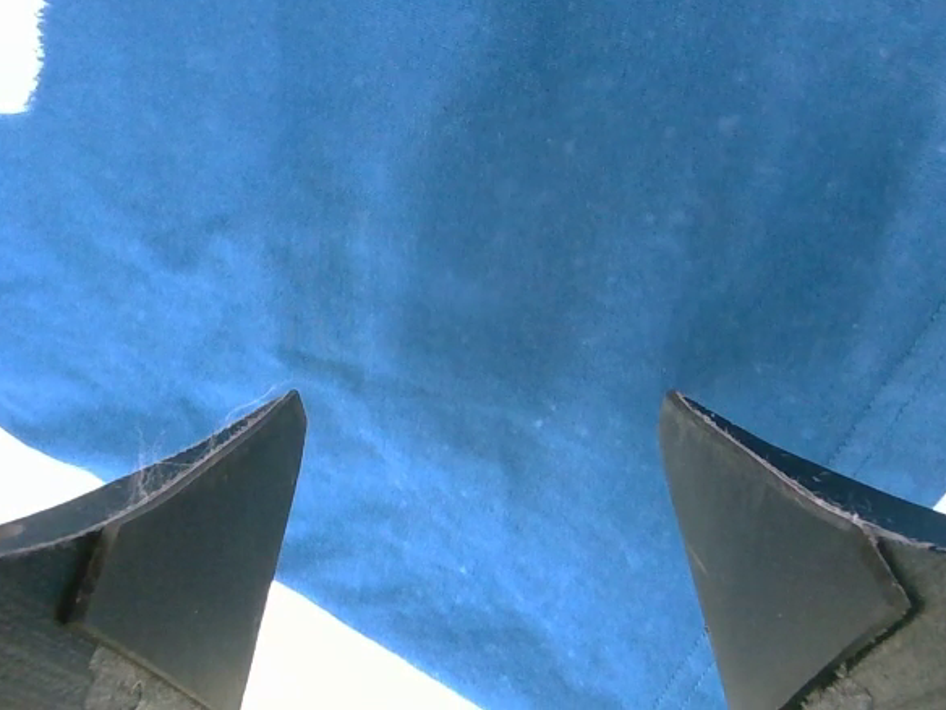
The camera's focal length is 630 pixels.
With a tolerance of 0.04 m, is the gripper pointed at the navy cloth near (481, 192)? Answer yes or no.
Yes

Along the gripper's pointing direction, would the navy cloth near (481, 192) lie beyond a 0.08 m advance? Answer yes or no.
No

